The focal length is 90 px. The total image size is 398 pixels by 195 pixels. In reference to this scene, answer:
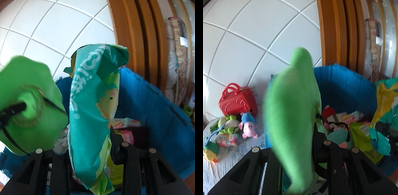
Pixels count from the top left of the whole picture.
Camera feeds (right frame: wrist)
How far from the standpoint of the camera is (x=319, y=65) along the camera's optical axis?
2.589ft

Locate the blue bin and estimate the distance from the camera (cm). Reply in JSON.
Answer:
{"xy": [346, 84], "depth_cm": 43.0}

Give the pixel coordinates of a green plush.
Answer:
[293,120]

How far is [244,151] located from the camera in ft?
1.301

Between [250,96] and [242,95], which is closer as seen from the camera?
[242,95]

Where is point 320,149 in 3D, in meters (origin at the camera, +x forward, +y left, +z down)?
(0.072, -0.017, 0.047)

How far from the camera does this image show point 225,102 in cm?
48.3

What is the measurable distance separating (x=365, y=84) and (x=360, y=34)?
2.170 feet

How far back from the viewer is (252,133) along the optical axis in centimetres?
46.3

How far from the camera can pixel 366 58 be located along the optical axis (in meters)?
0.727

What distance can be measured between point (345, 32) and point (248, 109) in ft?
3.076

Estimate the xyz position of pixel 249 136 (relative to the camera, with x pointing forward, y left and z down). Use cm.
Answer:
(46.2, 31.1, 23.0)

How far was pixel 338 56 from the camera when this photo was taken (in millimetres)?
650

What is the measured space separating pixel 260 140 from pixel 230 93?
1.314ft

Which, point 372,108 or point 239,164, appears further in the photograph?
point 372,108

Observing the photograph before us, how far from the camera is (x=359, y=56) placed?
2.290ft

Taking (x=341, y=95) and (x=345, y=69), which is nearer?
(x=345, y=69)

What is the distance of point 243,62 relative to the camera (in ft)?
1.883

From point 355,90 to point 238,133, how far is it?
0.753 metres
